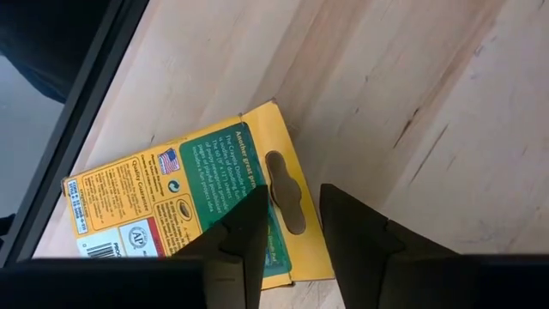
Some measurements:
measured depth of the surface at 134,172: 4.8 in.
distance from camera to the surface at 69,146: 5.7 in.
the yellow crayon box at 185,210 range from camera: 4.6 in.
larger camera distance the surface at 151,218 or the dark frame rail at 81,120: The dark frame rail at 81,120.
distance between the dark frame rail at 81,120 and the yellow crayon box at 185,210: 3.2 in.
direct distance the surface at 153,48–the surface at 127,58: 0.6 in.
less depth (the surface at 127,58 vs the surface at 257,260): The surface at 257,260.
